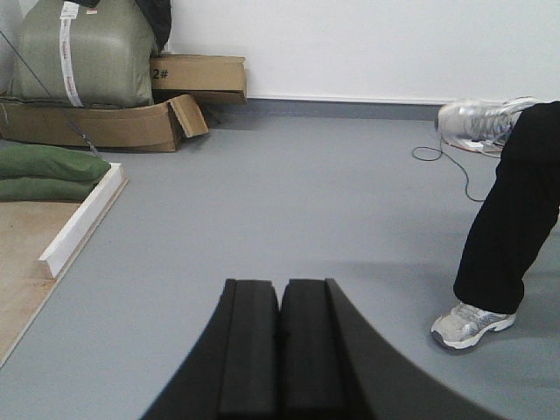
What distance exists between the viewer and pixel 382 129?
249.6 centimetres

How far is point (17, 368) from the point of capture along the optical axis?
1.121 metres

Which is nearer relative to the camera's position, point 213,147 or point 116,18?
point 116,18

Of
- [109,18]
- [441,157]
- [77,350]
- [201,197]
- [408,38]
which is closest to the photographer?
[77,350]

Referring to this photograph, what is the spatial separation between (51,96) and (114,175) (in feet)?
1.750

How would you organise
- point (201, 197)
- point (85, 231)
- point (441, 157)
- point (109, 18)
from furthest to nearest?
1. point (441, 157)
2. point (109, 18)
3. point (201, 197)
4. point (85, 231)

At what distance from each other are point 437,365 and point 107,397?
0.840 meters

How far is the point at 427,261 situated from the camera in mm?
1514

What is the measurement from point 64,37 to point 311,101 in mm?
1323

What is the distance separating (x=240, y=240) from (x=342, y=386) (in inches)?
59.74

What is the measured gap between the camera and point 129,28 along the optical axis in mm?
2029

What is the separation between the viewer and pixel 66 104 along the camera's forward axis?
2031mm

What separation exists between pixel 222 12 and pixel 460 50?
1308mm

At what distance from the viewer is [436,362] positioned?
1.161 metres

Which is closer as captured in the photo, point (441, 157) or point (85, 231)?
point (85, 231)

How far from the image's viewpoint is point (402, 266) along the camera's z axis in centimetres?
148.9

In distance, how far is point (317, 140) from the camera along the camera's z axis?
235.5 centimetres

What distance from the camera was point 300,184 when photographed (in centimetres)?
194.6

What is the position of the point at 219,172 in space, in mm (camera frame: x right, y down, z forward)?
(-281, -114, 2027)

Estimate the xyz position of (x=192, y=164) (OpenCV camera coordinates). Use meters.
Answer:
(-0.417, -0.160, 2.099)

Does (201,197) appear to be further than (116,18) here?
No

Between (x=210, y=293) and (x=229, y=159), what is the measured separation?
0.918m

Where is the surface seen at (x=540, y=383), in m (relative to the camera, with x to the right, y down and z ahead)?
(0.666, 0.477, 1.113)
